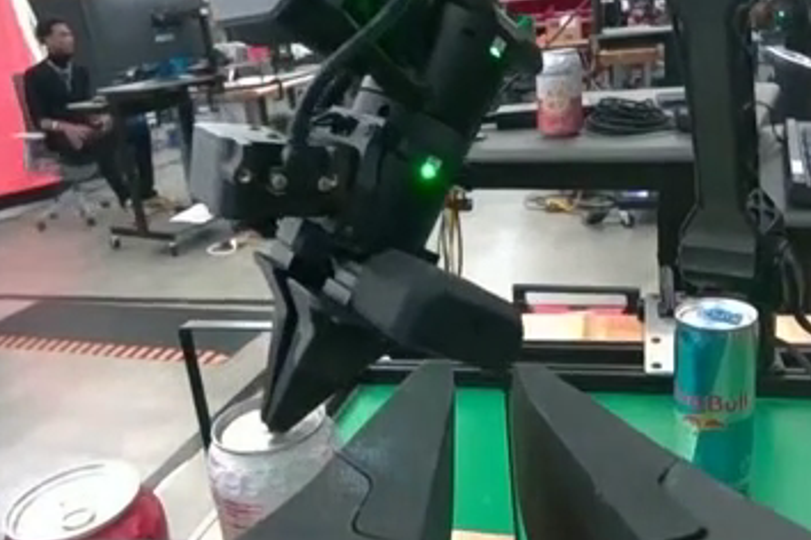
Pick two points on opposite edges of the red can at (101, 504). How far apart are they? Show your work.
Real span ≈ 6.3 cm
Edge pixels: (12, 504), (161, 504)
Apparent span = 161 − 12 = 149 px
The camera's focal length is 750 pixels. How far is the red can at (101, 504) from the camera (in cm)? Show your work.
Distance from the camera = focal length × real span ÷ apparent span = 750 × 6.3 ÷ 149 = 31.7 cm
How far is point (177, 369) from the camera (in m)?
2.77
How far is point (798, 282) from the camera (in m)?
0.61
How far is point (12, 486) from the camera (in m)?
2.16
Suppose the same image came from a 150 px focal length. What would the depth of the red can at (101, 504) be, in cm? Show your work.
Distance from the camera = focal length × real span ÷ apparent span = 150 × 6.3 ÷ 149 = 6.3 cm
